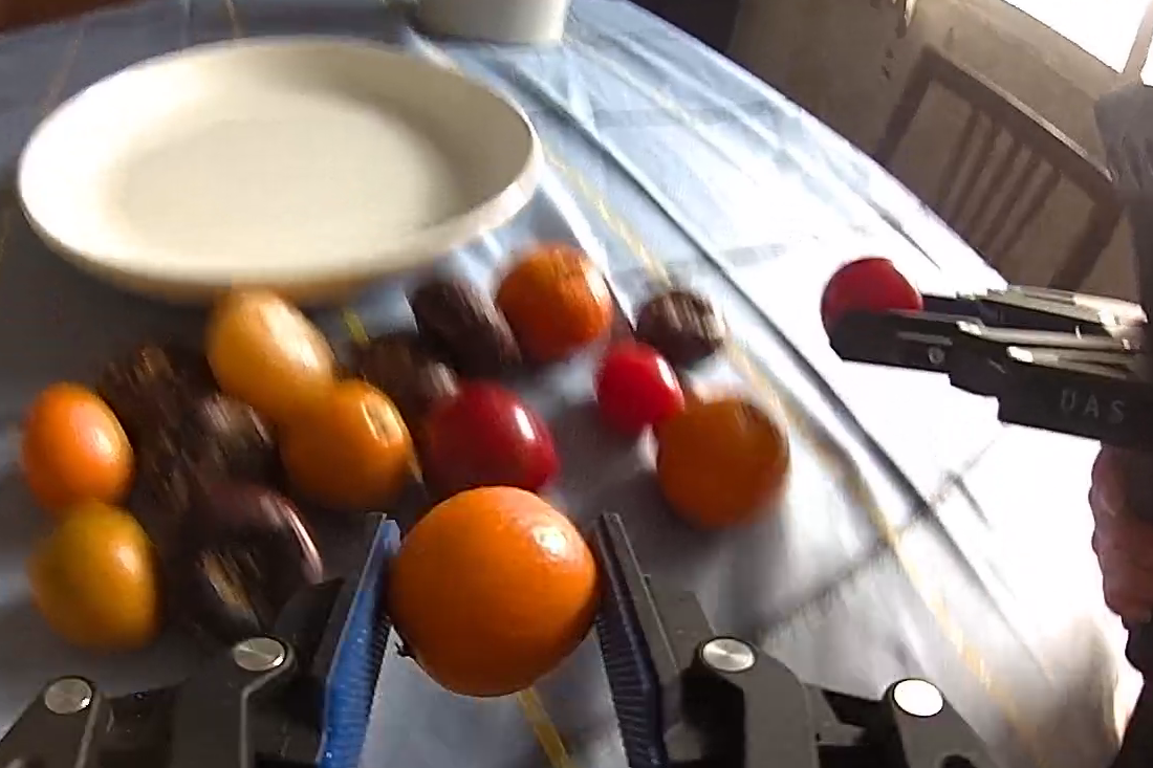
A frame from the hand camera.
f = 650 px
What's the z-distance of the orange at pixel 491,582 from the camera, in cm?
~9.0 centimetres
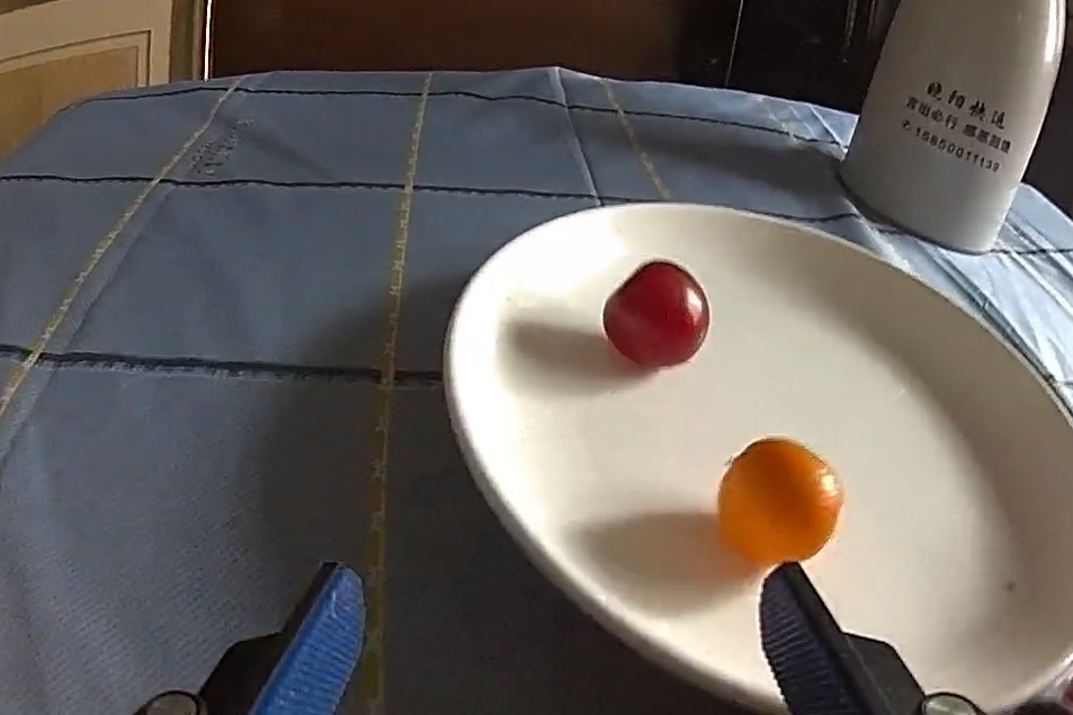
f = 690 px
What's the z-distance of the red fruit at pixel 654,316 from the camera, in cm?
~25.6 centimetres
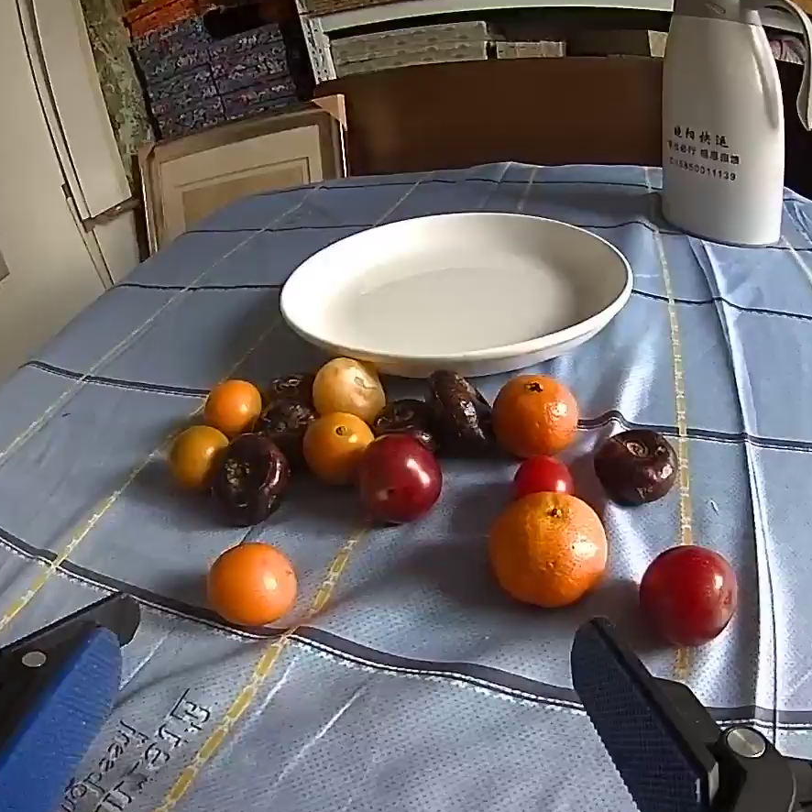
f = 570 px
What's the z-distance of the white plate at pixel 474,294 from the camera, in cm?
~41.9 centimetres
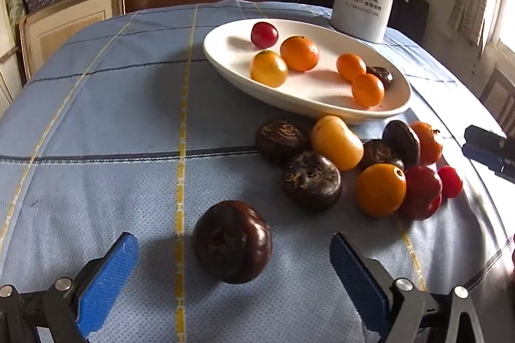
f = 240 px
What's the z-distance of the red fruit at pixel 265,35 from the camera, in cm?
~27.5 centimetres
